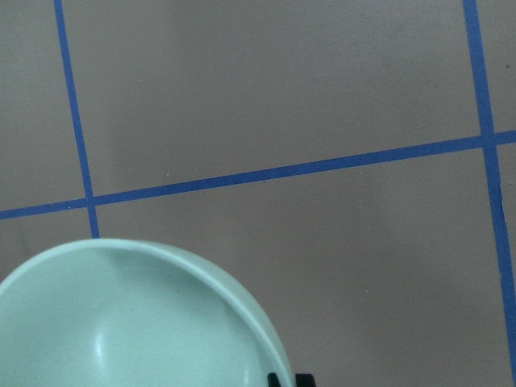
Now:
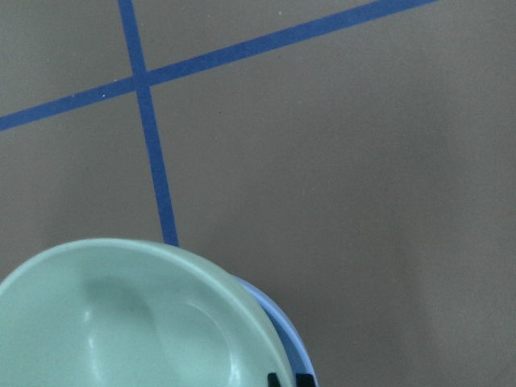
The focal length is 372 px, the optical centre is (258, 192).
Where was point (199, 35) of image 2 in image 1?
[124, 179]
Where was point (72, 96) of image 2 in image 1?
[51, 204]
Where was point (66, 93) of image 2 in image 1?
[48, 202]
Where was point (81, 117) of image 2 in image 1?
[56, 218]
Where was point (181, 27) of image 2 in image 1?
[114, 173]
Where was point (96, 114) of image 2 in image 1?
[64, 218]
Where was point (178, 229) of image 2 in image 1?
hidden
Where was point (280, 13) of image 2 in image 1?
[168, 173]
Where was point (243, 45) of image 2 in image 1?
[148, 189]
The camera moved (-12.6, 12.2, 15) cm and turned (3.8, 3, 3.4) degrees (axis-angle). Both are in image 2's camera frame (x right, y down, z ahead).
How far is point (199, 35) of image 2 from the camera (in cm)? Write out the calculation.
In image 1: (124, 179)
Lens distortion: small
Without the rotation = (124, 179) rotated by (-3.8, -3, -3.4) degrees = (102, 212)
Shift in y = 212 − 35 = 177 px
Pixels from centre = 212 − 192 = 20 px
Depth = (focal length × move down − pixels from centre × move ahead) / shift = (372 × 12.2 − 20 × 15) / 177 = (4538.4 − 300) / 177 = 4238.4 / 177 = 23.9 cm
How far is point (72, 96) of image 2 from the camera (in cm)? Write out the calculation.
In image 1: (51, 204)
Lens distortion: small
Without the rotation = (51, 204) rotated by (-3.8, -3, -3.4) degrees = (25, 243)
Shift in y = 243 − 96 = 147 px
Pixels from centre = 243 − 192 = 51 px
Depth = (focal length × move down − pixels from centre × move ahead) / shift = (372 × 12.2 − 51 × 15) / 147 = (4538.4 − 765) / 147 = 3773.4 / 147 = 25.7 cm
